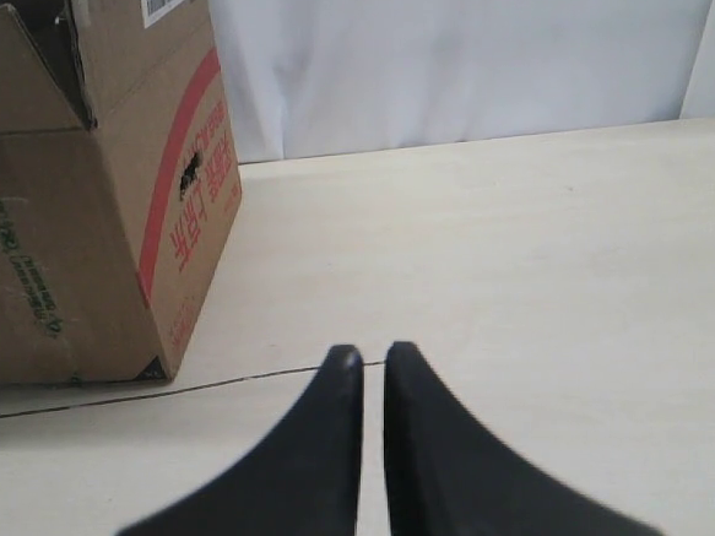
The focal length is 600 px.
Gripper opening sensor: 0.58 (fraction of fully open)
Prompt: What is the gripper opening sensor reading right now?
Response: 0.58 of fully open

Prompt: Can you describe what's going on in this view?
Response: A pale, mostly bare tabletop fills the view, with a brown box marked with a red stripe and red lettering standing on the left. A whitish covering hangs behind the table. Two dark, blurry gripper fingers reach in from the bottom.

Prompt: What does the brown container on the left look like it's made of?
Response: It looks like it's made of cardboard.

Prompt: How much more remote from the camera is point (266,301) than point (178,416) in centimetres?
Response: Measured from the camera, point (266,301) sits behind point (178,416) by 9.1 cm.

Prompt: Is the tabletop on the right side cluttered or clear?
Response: It is clear, with nothing sitting on it.

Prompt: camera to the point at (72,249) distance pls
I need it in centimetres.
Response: Relative to the camera, the point at (72,249) sits at a depth of 34.2 cm.

